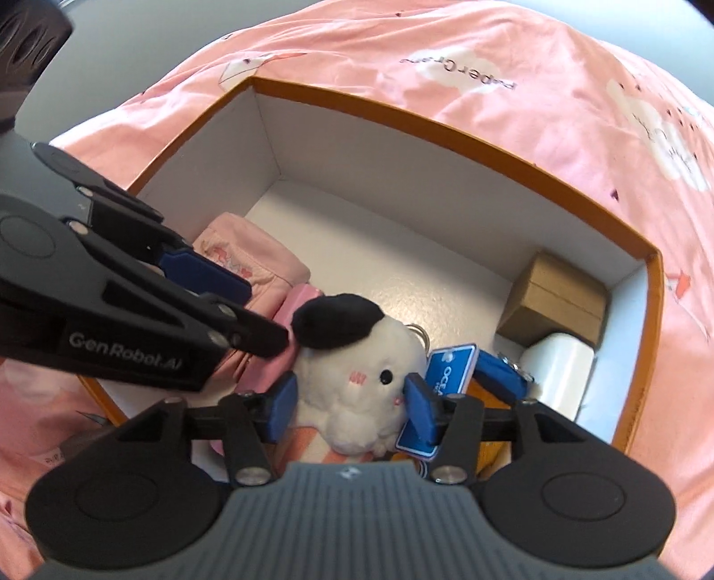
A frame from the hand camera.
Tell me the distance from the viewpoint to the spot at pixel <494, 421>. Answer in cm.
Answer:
It's roughly 8.3 cm from the lens.
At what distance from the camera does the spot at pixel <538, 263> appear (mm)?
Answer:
Somewhere near 190 mm.
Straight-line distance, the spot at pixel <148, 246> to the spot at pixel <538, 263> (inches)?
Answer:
Roughly 8.7 in in a straight line.
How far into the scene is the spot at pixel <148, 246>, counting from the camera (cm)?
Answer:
Looks like 13.0 cm.
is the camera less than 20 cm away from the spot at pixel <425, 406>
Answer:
Yes
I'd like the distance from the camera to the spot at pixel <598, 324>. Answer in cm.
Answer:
The spot at pixel <598, 324> sits about 16.9 cm away.
